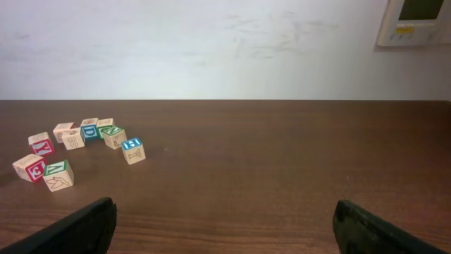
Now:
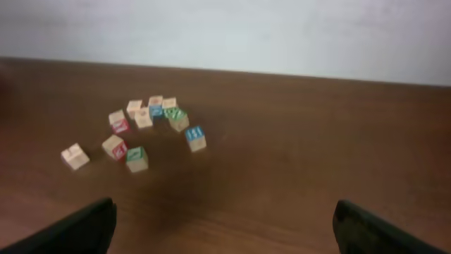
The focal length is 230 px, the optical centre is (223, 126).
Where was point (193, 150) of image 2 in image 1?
[130, 163]
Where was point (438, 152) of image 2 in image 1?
[360, 142]
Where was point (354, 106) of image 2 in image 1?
[288, 117]
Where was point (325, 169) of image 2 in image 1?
[269, 165]
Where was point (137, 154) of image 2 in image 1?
[58, 168]
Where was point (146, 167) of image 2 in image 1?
[69, 184]
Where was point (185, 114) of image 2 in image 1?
[122, 130]
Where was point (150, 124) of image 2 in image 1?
[81, 146]
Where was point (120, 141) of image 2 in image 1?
[39, 158]
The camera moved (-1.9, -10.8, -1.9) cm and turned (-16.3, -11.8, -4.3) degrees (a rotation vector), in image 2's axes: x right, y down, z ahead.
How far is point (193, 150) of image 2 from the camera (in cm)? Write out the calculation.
Same point in image 1: (130, 163)
Lens distortion: small
Without the rotation = (130, 163) rotated by (16.3, 11.8, 4.3) degrees = (182, 92)
Parallax in y = 92 − 150 = -58 px
Pixels from centre = 92 − 126 = -34 px
Depth = (focal length × move down − pixels from centre × move ahead) / parallax = (230 × (-10.8) − (-34) × (-1.9)) / (-58) = (-2484 − 64.6) / (-58) = -2548.6 / (-58) = 43.9 cm
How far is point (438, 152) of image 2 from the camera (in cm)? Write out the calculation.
Same point in image 1: (360, 142)
Lens distortion: small
Without the rotation = (360, 142) rotated by (16.3, 11.8, 4.3) degrees = (438, 87)
Parallax in y = 87 − 152 = -65 px
Pixels from centre = 87 − 126 = -39 px
Depth = (focal length × move down − pixels from centre × move ahead) / parallax = (230 × (-10.8) − (-39) × (-1.9)) / (-65) = (-2484 − 74.1) / (-65) = -2558.1 / (-65) = 39.4 cm
